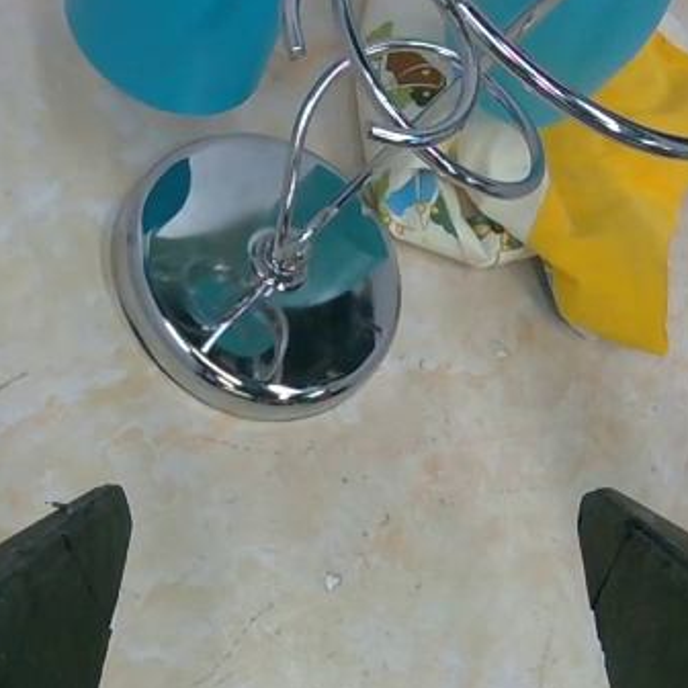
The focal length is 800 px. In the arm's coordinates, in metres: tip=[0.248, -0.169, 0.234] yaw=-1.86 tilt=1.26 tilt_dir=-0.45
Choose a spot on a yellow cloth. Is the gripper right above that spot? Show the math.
Yellow cloth: at (607, 226)
Going straight down, the gripper lands at: (131, 613)
Offset right in the picture ≈ 0.233 m
Offset up in the picture ≈ 0.219 m
Picture right, in the arm's axes = (cos(yaw), sin(yaw)) = (cos(-1.86), sin(-1.86)) = (-0.285, -0.958)
Picture up, in the arm's axes = (-sin(yaw), cos(yaw)) = (0.958, -0.285)
Move = offset right * picture right + offset up * picture up = 0.233 * (-0.285, -0.958) + 0.219 * (0.958, -0.285) = (0.143, -0.286) m
New position = tip + move = (0.248, -0.169) + (0.143, -0.286) = (0.391, -0.455) m
Distance to move = sqrt(0.143^2 + (-0.286)^2) = 0.320 m
Lined up (within 0.02 m)? 0.320 >= 0.02, so no
